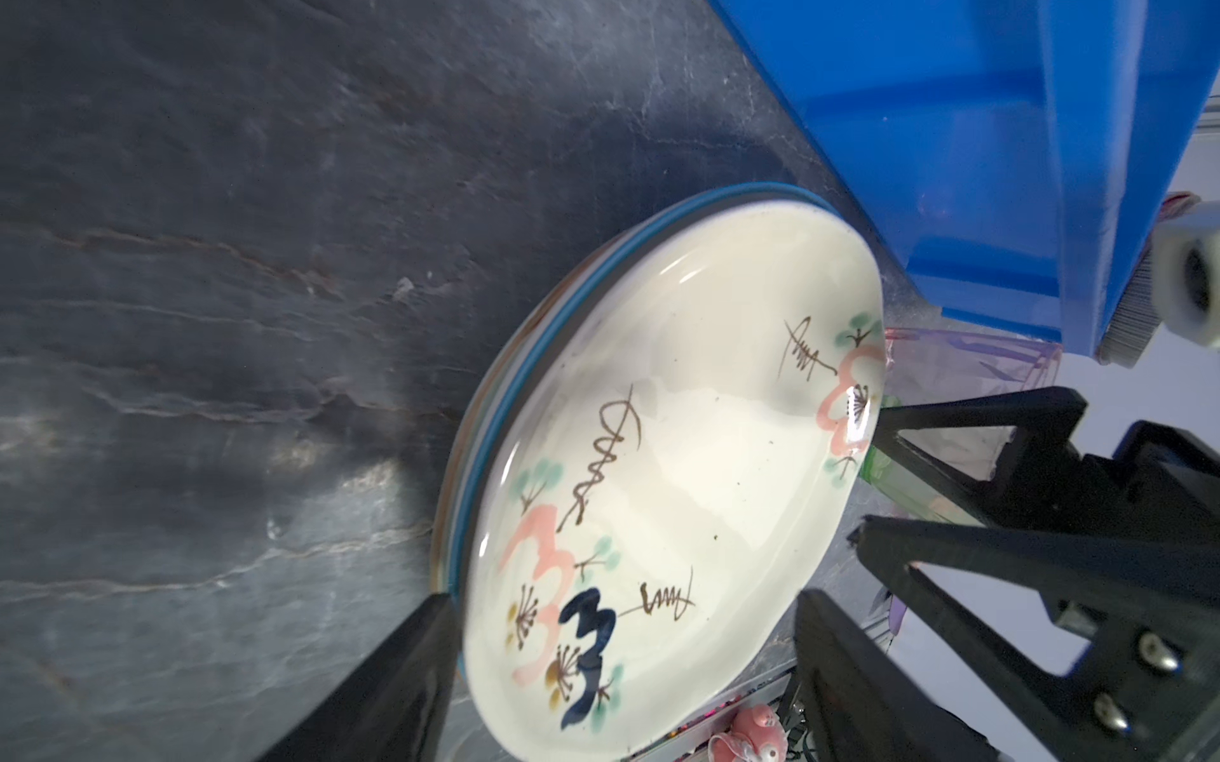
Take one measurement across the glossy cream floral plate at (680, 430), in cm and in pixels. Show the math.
Physical size ≈ 17.1 cm
Edge pixels: (480, 712), (837, 216)
Apparent size = √((837 - 480)² + (712 - 216)²) = 611 px
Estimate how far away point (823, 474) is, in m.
0.214
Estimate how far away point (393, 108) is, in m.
0.098
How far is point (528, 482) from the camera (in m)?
0.106
